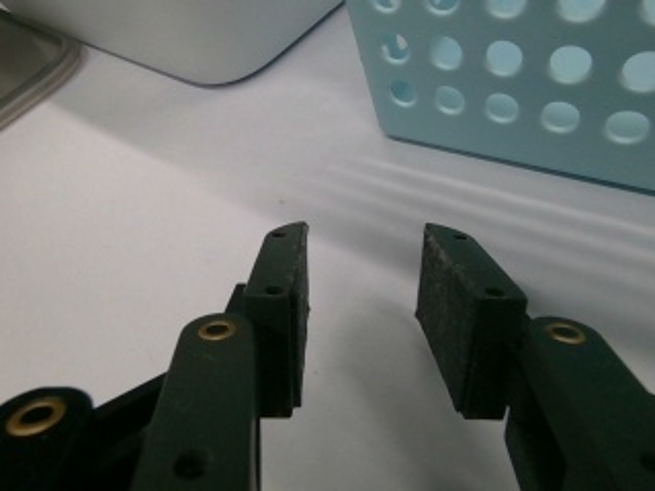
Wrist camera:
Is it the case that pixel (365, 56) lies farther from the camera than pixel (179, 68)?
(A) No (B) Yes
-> (A) No
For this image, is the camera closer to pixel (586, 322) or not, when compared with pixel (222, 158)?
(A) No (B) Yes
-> (B) Yes
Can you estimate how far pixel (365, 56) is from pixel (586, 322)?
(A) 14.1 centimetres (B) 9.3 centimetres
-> (B) 9.3 centimetres
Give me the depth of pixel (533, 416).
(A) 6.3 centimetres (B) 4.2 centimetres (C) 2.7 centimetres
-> (A) 6.3 centimetres
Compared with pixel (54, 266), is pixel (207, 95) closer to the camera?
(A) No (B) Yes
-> (A) No
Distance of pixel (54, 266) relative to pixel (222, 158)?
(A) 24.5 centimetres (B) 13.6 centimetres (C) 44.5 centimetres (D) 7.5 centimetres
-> (D) 7.5 centimetres
